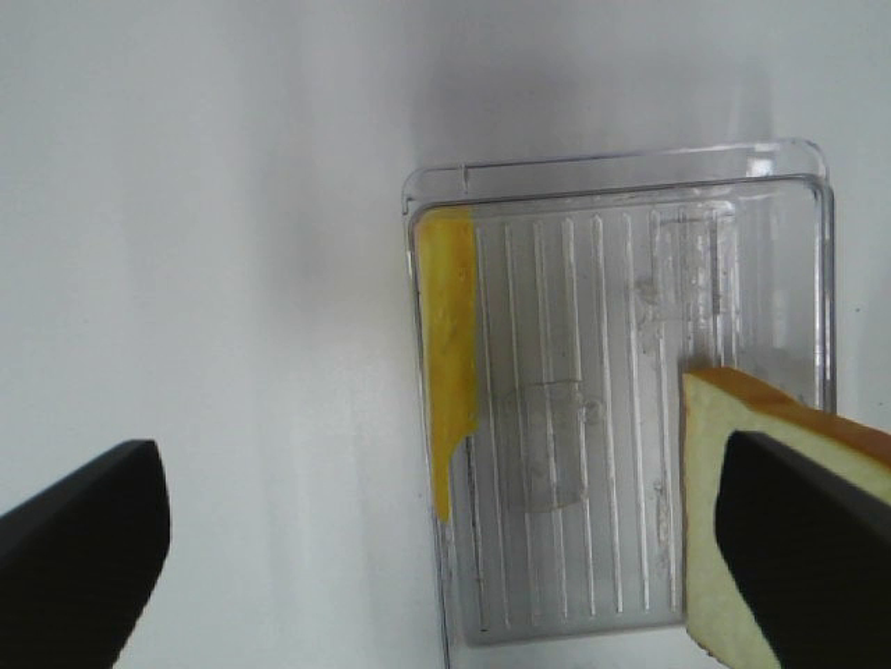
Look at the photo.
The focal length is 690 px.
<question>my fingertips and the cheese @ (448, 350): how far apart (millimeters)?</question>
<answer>124</answer>
